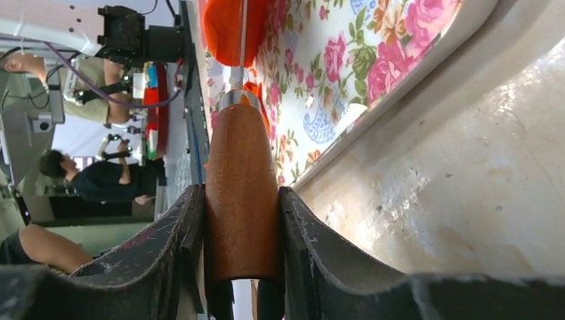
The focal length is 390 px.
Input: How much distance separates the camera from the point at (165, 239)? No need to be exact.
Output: 9 cm
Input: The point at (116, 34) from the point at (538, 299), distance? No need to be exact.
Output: 65 cm
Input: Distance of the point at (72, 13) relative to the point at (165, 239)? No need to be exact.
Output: 58 cm
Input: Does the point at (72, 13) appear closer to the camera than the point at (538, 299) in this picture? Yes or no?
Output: No
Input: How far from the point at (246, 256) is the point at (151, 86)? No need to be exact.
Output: 102 cm
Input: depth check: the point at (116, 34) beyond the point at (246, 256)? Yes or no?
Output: Yes
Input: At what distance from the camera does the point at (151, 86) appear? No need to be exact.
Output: 104 cm
